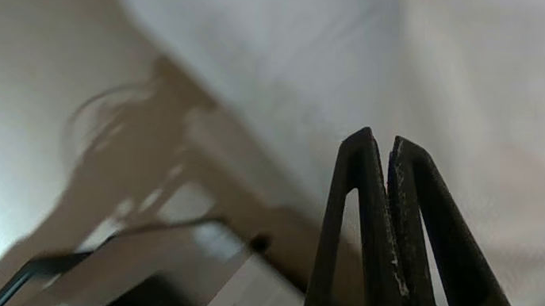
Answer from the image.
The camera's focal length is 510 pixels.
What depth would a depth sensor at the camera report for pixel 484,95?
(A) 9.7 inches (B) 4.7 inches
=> (A)
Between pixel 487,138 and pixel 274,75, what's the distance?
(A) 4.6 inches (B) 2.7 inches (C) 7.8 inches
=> (C)
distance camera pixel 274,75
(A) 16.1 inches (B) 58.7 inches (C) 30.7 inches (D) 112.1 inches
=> (A)
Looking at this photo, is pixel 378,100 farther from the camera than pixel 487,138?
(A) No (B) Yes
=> (B)
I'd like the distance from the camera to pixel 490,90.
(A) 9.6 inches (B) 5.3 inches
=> (A)
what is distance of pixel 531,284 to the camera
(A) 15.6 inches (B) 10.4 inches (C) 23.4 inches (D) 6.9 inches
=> (B)
